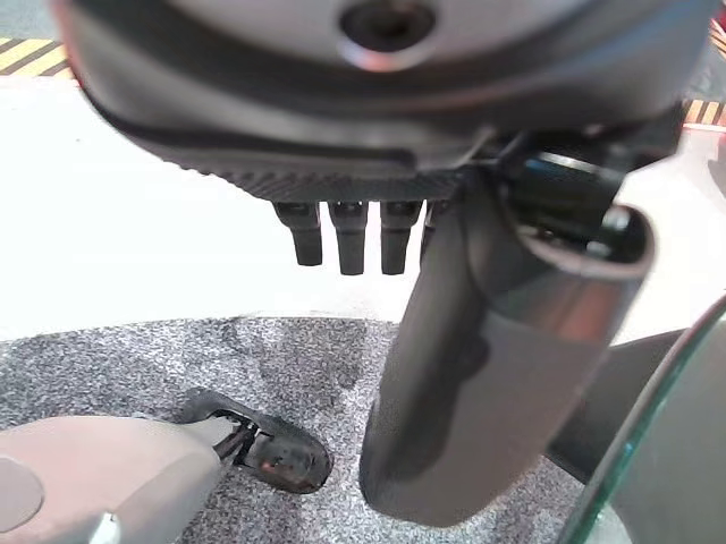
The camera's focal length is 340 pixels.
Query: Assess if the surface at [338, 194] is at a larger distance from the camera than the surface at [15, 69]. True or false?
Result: false
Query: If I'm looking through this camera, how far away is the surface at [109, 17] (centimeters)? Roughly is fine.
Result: 4 cm
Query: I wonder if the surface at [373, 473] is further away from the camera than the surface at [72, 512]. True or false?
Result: false
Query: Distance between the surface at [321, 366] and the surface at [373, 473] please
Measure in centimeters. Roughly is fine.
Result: 38 cm
